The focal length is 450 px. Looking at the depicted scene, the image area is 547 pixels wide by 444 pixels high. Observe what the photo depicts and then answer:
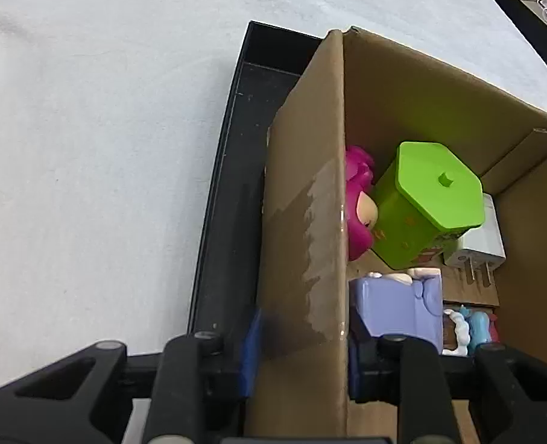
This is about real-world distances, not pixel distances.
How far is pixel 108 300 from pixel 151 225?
4.4 cm

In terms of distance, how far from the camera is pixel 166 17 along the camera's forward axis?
29.5 centimetres

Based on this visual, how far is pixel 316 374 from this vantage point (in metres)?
0.118

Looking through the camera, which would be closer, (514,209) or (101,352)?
(101,352)

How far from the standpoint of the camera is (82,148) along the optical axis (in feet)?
0.749

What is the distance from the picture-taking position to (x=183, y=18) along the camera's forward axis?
299 millimetres

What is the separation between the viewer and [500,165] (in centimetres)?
23.4

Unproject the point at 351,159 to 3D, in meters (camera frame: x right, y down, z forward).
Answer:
(0.039, -0.031, 0.221)

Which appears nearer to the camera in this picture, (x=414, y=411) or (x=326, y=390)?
(x=414, y=411)

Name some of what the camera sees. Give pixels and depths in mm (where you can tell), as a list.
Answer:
- pink toy [359, 206]: 202 mm
- lilac block [398, 305]: 175 mm
- green hexagonal container [428, 200]: 199 mm
- black tray [223, 194]
- white plug adapter [479, 245]: 233 mm

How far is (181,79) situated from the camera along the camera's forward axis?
0.270m

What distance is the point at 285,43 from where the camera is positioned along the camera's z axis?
0.907 ft

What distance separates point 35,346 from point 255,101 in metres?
0.190

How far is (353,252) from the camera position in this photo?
7.89 inches

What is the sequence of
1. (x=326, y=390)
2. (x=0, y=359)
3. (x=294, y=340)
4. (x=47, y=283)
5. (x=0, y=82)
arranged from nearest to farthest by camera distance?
(x=326, y=390), (x=294, y=340), (x=0, y=359), (x=47, y=283), (x=0, y=82)

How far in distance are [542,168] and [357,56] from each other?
132 mm

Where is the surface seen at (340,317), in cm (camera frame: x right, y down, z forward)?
(1.7, 2.5, 11.5)

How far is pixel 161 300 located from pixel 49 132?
117 mm
